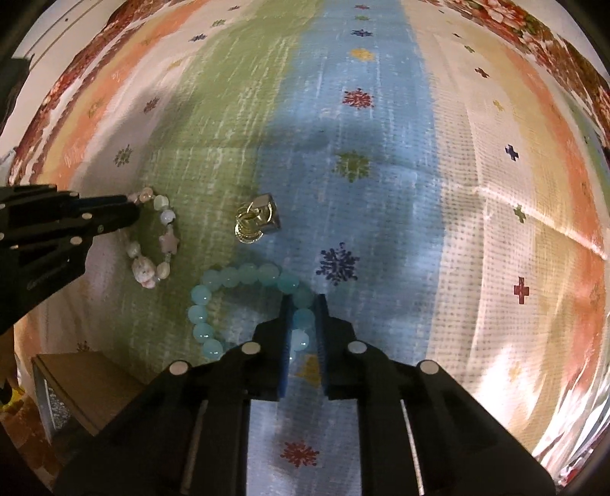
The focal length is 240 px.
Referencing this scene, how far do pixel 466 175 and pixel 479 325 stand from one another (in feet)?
0.322

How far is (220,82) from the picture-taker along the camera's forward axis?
152 millimetres

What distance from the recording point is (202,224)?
0.428ft

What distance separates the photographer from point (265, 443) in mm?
102

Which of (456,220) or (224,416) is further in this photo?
(456,220)

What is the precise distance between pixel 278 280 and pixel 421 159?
0.114 metres

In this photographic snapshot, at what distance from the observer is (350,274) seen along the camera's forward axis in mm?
120

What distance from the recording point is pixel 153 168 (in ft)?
0.460

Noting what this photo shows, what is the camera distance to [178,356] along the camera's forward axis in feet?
0.383

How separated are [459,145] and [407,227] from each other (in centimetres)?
8.3

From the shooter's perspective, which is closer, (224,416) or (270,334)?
(224,416)

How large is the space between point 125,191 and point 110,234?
0.035 metres

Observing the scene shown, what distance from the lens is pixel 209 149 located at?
139 millimetres

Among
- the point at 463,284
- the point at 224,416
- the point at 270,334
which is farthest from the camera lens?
the point at 463,284

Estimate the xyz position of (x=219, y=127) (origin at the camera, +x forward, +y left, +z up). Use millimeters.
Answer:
(142, 60, 84)

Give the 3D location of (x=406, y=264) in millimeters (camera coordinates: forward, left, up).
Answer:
(118, -55, -9)

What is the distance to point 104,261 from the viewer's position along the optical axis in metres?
0.130

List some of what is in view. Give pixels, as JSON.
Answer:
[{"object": "jewelry box", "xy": [68, 385]}, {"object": "light blue bead bracelet", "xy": [236, 276]}, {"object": "small gold ring charm", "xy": [255, 223]}]
